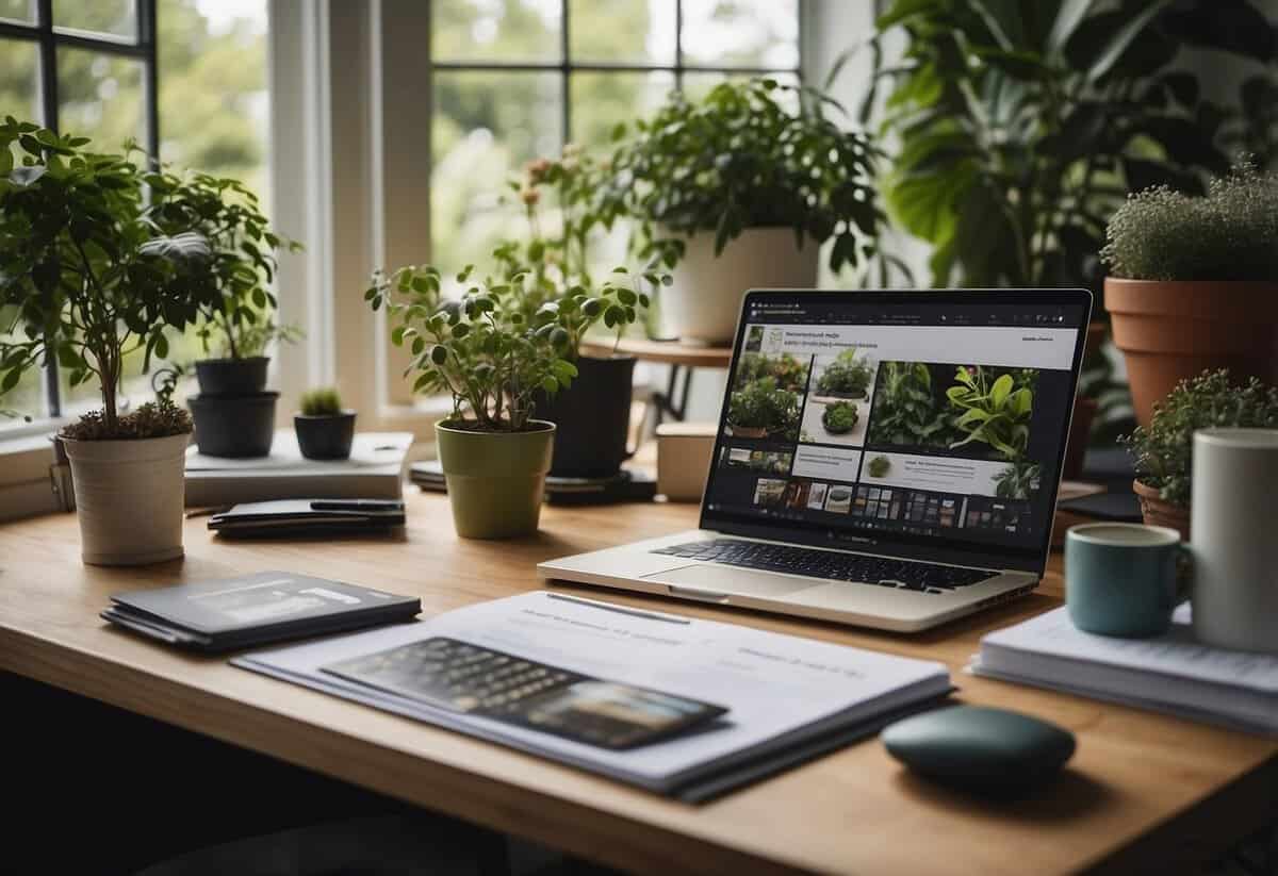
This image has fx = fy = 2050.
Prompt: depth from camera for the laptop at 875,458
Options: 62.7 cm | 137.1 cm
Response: 137.1 cm

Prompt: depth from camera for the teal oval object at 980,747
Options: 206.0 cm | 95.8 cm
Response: 95.8 cm

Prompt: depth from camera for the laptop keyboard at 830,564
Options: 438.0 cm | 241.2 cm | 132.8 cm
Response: 132.8 cm

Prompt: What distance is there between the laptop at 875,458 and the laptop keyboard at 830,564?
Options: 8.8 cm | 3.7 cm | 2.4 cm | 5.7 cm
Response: 8.8 cm

